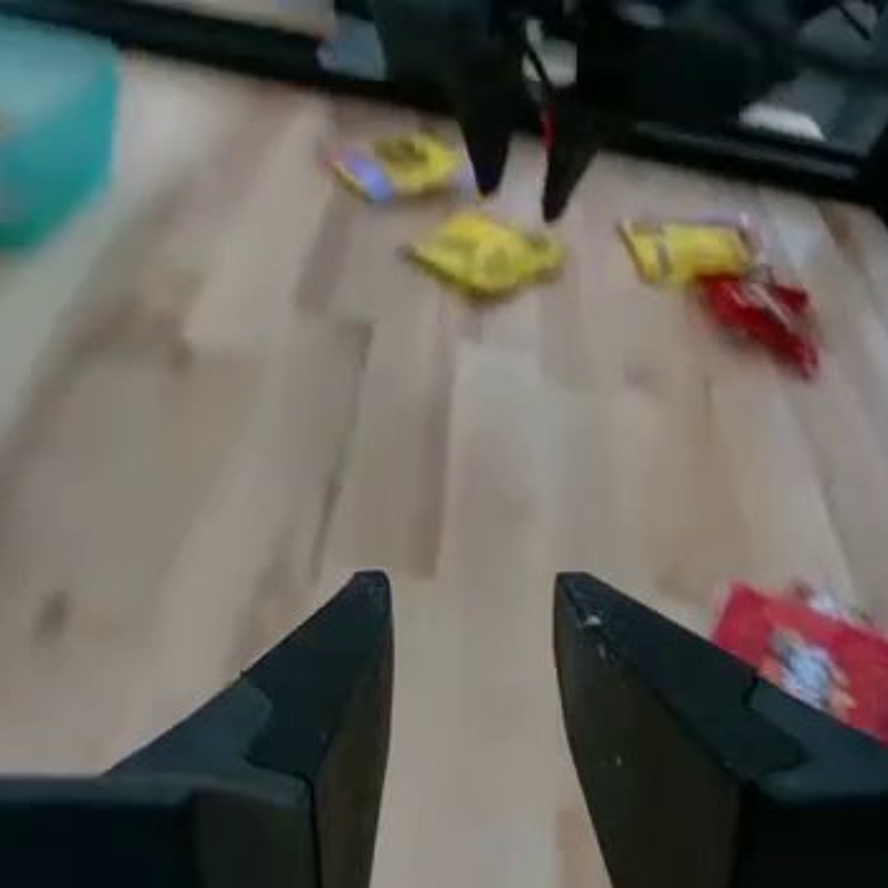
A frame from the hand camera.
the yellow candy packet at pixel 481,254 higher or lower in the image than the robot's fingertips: Higher.
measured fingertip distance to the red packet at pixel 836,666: 25 cm.
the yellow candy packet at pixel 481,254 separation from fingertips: 38 cm.
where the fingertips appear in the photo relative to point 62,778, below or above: Above.
